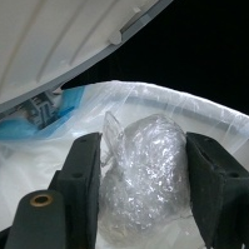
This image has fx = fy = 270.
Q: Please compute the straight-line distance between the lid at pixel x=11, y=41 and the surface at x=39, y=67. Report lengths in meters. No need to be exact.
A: Roughly 0.05 meters in a straight line.
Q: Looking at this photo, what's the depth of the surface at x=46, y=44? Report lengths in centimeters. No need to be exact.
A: Approximately 15 centimeters.
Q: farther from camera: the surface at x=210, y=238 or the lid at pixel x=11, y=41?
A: The lid at pixel x=11, y=41 is the more distant one.
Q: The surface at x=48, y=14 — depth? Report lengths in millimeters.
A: The surface at x=48, y=14 sits about 128 millimeters away.
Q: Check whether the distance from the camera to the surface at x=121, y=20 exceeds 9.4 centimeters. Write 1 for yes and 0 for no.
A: 1
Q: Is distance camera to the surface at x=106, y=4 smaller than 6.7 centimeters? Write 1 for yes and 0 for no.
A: 0
